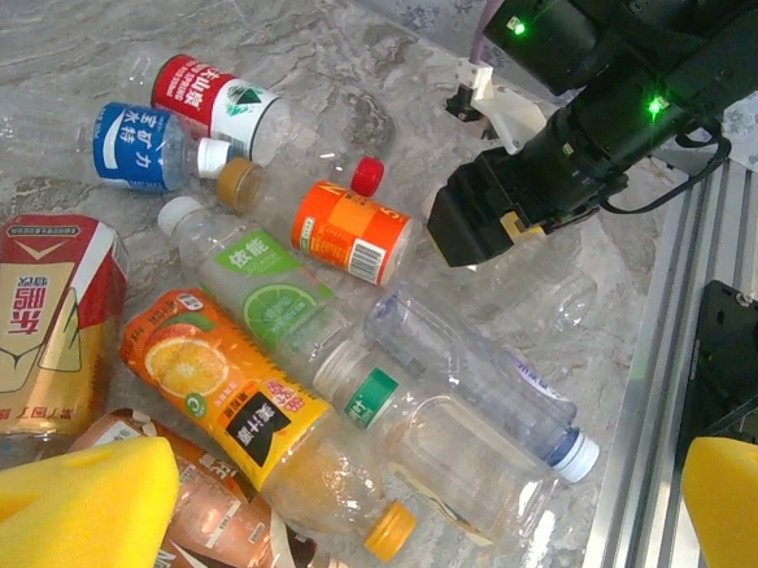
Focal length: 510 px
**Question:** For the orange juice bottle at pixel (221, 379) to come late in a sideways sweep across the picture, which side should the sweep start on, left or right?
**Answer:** Right.

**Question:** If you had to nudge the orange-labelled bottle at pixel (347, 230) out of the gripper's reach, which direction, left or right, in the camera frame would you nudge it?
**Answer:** Left.

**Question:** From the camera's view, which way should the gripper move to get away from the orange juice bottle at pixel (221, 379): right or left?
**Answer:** Right.

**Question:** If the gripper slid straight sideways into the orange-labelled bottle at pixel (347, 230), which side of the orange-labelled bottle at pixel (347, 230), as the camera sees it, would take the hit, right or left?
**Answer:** Right.

